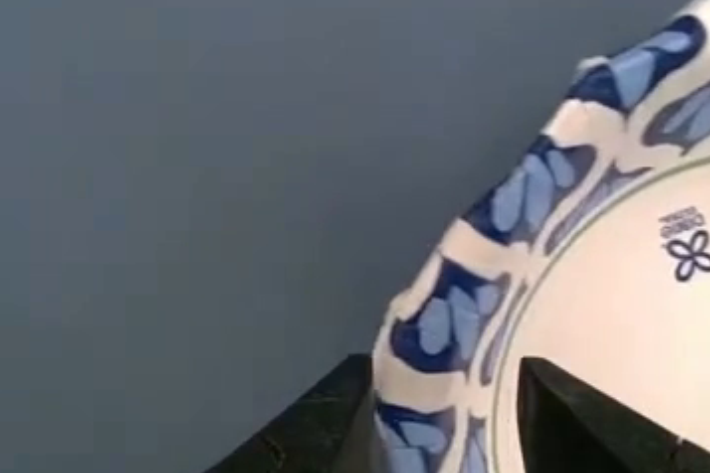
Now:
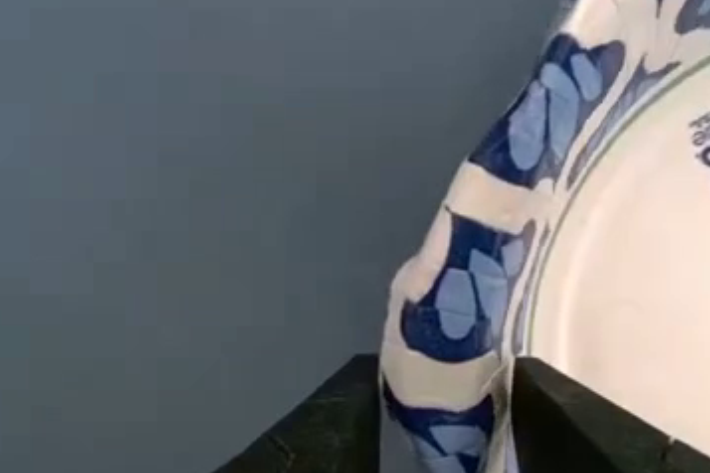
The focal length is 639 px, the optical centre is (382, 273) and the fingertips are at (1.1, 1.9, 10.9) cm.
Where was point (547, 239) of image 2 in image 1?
[525, 293]
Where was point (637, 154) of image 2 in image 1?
[610, 236]
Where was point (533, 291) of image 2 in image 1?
[509, 334]
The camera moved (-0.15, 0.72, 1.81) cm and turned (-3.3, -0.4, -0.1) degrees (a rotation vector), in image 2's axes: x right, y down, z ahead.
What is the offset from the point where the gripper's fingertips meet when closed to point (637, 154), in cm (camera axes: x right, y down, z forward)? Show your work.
In image 1: (610, 236)
Lens distortion: small
With the camera's turn undone = (610, 236) rotated by (3.3, 0.4, 0.1) degrees = (616, 199)
Shift in y = 199 - 154 = 45 px
Pixels from centre = 199 - 273 = -74 px
Depth = (focal length · move down - pixels from centre · move ahead) / shift = (639 · 0.72 - (-74) · 1.81) / 45 = (460.08 - (-133.94)) / 45 = 594.02 / 45 = 13.2 cm
Right of the camera = (x - centre x) · depth / focal length = (637 - 382) · 13.2 / 639 = 5.3 cm
Down from the camera = (y - centre y) · depth / focal length = (154 - 273) · 13.2 / 639 = -2.5 cm
Offset = (right, down, depth) - fingertips = (5.3, -2.5, 13.2) - (1.1, 1.9, 10.9) = (4.2, -4.4, 2.3) cm
Would closing now pinch that exact spot? no
